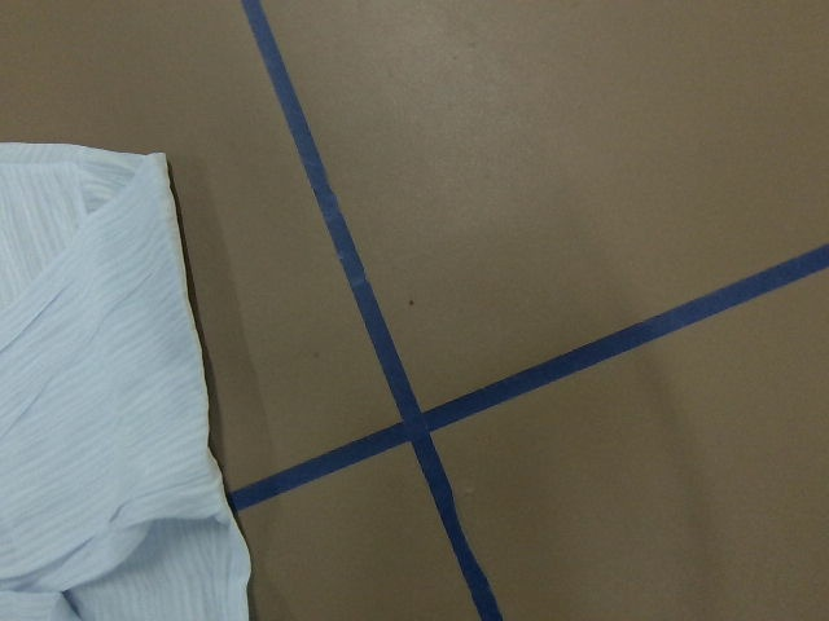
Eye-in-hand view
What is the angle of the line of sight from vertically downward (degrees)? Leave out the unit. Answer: 11
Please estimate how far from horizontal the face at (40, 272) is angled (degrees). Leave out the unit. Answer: 4
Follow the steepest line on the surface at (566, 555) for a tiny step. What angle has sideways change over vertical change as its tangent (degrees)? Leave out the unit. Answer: 90
